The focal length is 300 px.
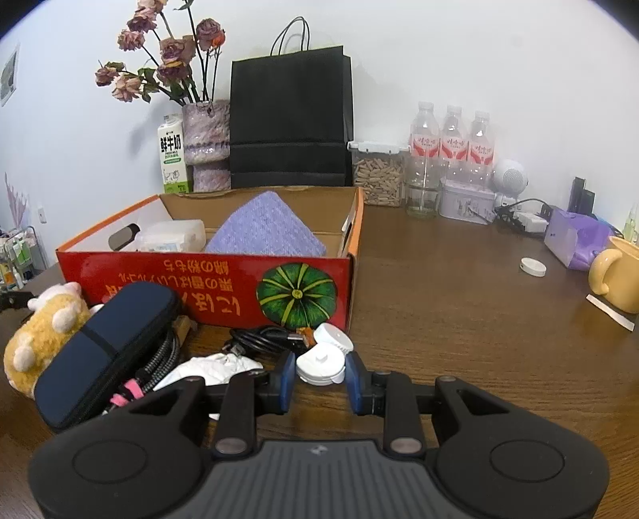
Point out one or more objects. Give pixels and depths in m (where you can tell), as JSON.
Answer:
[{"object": "clear plastic container", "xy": [172, 236]}, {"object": "lilac knitted cloth", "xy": [266, 230], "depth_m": 0.292}, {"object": "plush hamster", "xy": [44, 327]}]

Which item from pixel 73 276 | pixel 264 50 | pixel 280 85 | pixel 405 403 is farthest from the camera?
pixel 264 50

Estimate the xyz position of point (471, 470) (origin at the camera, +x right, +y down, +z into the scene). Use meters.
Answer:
(0.029, 0.036, 0.044)

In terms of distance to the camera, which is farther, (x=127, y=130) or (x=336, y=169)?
(x=127, y=130)

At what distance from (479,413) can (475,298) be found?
0.784ft

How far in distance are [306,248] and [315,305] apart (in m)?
0.108

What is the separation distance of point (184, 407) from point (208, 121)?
0.661 metres

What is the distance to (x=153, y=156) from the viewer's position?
751mm

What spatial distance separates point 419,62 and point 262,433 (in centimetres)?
70.9

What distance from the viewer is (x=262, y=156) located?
573 mm

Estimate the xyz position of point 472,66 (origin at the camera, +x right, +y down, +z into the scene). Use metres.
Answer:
(0.332, -0.488, 0.451)

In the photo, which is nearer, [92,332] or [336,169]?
[92,332]

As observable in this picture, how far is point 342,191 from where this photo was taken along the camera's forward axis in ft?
1.283

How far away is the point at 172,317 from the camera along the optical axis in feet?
0.644

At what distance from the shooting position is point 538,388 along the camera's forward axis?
17.3 cm

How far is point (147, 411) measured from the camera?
70 mm

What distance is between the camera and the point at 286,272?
20.5 cm

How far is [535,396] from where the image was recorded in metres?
0.167
